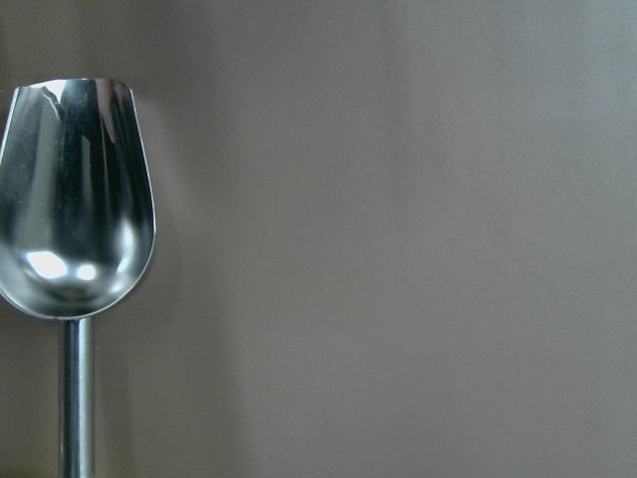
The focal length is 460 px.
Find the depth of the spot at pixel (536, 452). 0.320 meters
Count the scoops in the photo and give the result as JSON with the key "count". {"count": 1}
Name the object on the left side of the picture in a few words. a shiny metal scoop
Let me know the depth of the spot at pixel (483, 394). 0.316 meters
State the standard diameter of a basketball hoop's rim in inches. 18 inches
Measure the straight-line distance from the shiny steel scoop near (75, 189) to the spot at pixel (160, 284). 0.078 meters
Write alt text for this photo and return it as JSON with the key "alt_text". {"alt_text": "A shiny metal scoop with a straight handle lying on a plain grey-brown surface"}
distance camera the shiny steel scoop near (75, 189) 0.275 meters
